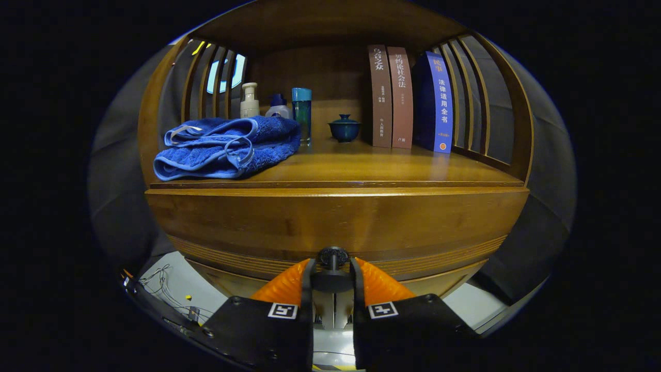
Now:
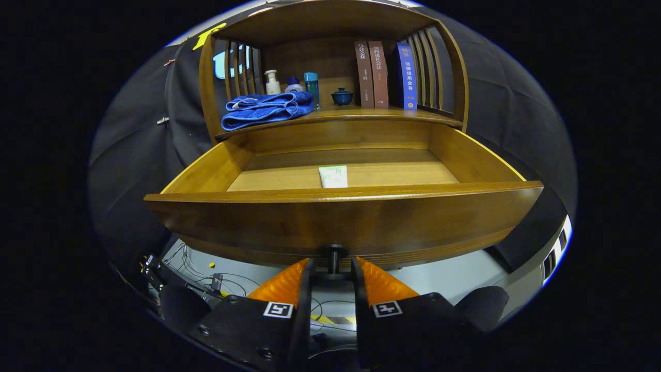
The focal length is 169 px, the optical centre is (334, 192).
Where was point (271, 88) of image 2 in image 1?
[246, 110]
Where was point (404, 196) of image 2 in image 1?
moved
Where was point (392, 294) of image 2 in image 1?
on the gripper
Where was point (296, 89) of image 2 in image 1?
[279, 112]
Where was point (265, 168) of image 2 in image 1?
hidden
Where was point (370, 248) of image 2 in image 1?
moved
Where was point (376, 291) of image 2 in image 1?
on the gripper
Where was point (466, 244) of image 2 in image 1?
moved
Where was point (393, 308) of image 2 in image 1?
on the gripper
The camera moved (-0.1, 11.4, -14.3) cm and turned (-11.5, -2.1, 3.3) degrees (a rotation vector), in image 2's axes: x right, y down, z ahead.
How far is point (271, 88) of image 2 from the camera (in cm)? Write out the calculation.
In image 1: (246, 110)
Lens distortion: too large to triangulate
Depth: about 38.7 cm
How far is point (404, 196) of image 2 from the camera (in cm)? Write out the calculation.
In image 1: it moved, so can't triangulate
Depth: about 10.9 cm
